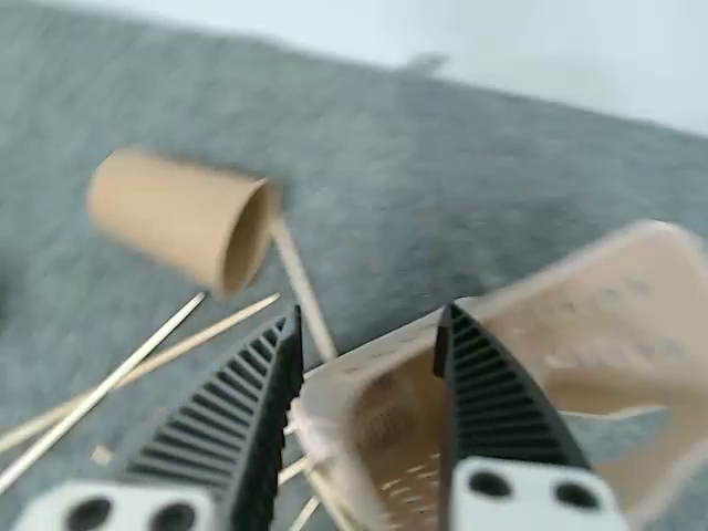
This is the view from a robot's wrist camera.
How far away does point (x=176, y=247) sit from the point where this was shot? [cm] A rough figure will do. 27 cm
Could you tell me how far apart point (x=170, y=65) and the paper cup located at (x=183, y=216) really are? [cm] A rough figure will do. 15 cm
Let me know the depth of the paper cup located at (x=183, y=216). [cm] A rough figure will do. 27 cm
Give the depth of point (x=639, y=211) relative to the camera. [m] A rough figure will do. 0.35 m
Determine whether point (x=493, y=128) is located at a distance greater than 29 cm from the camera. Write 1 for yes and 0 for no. 1
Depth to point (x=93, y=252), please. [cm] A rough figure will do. 31 cm
